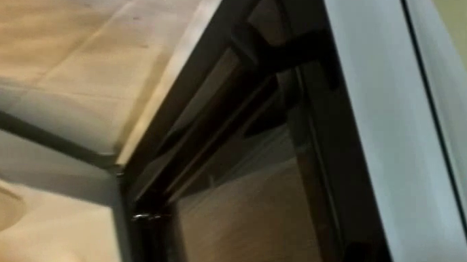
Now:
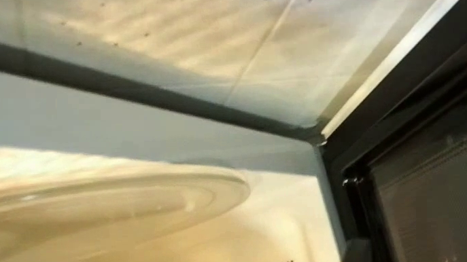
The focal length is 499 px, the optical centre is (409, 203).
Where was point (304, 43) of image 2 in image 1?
[120, 61]
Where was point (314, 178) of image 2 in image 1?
[107, 210]
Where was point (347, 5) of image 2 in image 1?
[174, 32]
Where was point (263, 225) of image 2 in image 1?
[31, 259]
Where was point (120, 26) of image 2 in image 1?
out of view
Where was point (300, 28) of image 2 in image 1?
[119, 44]
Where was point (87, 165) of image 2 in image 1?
out of view
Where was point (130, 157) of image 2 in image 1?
out of view
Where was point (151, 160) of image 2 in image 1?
out of view
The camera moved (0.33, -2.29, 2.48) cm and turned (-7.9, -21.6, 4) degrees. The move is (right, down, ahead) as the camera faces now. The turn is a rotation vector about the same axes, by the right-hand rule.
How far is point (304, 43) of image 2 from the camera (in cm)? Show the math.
In image 1: (120, 61)
Lens distortion: small
With the camera's turn undone = (120, 61) rotated by (7.9, 21.6, -4) degrees = (318, 20)
Disparity in y = 20 − 43 = -23 px
Pixels from centre = 20 − 203 = -183 px
Depth = (focal length × move down − pixels from centre × move ahead) / disparity = (499 × (-2.29) − (-183) × 2.48) / (-23) = (-1142.71 − (-453.84)) / (-23) = -688.87 / (-23) = 30.0 cm
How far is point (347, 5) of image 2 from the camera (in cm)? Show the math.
In image 1: (174, 32)
Lens distortion: small
With the camera's turn undone = (174, 32) rotated by (7.9, 21.6, -4) degrees = (358, -18)
Disparity in y = -18 − 5 = -23 px
Pixels from centre = -18 − 203 = -221 px
Depth = (focal length × move down − pixels from centre × move ahead) / disparity = (499 × (-2.29) − (-221) × 2.48) / (-23) = (-1142.71 − (-548.08)) / (-23) = -594.63 / (-23) = 25.9 cm
